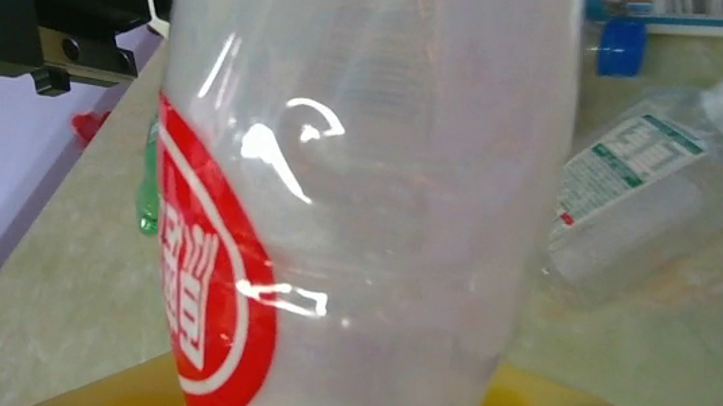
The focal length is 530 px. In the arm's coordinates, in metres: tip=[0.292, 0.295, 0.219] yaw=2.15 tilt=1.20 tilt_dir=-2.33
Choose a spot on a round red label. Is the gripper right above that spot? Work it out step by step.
Round red label: pixel (220, 294)
Where the gripper would land: below the image
Gap right in the image ≈ 0.012 m
Gap up in the image ≈ -0.007 m (as if seen from straight overhead; perspective puts the point's pixel above the landing spot)
Image right, in the arm's axes = (cos(yaw), sin(yaw)) = (cos(2.15), sin(2.15)) = (-0.547, 0.837)
Image up, in the arm's axes = (-sin(yaw), cos(yaw)) = (-0.837, -0.547)
Move = gap right × image right + gap up × image up = 0.012 × (-0.547, 0.837) + (-0.007) × (-0.837, -0.547) = (-0.001, 0.014) m
Target = tip + move = (0.292, 0.295) + (-0.001, 0.014) = (0.291, 0.309) m
Length of the move = √((-0.001)² + 0.014²) = 0.014 m
Lined up (within 0.02 m)? 0.014 < 0.02, so yes
